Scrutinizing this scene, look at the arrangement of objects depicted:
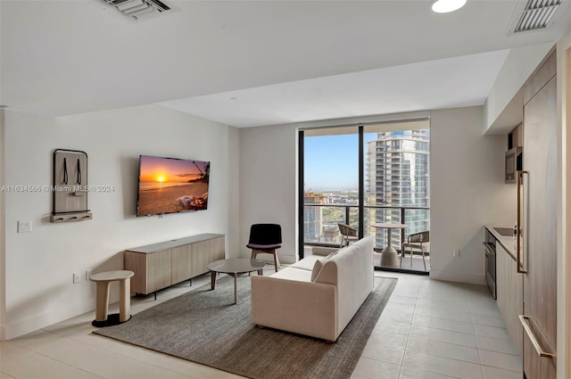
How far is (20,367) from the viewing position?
8.56ft

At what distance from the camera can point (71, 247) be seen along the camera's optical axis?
366 cm

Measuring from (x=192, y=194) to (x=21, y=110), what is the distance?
254cm

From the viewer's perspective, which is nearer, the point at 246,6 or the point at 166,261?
the point at 246,6

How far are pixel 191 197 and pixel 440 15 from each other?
454 cm

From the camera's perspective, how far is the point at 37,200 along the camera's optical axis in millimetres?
3338

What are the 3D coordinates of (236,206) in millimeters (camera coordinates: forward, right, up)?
(6570, -1014, -354)

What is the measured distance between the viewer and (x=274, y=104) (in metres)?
4.76

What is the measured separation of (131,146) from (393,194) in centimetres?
447

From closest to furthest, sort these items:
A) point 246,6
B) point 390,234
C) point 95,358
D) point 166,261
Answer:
1. point 246,6
2. point 95,358
3. point 166,261
4. point 390,234

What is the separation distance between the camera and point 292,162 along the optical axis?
6.18 metres

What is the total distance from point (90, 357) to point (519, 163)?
4.84 metres

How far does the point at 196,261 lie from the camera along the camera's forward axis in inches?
190

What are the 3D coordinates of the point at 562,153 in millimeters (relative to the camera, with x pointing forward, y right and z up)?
(1520, 1336, 172)

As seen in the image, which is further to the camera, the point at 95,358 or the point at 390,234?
the point at 390,234

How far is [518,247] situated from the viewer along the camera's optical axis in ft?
7.07

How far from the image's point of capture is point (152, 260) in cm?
410

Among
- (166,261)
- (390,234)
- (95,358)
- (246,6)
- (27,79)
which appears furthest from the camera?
(390,234)

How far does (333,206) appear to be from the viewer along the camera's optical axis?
6.32 meters

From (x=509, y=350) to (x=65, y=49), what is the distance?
4.12m

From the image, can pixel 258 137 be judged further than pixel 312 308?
Yes

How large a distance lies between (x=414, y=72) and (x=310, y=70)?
1756 mm

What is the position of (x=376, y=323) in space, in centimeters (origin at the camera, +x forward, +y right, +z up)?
(344, 99, -146)
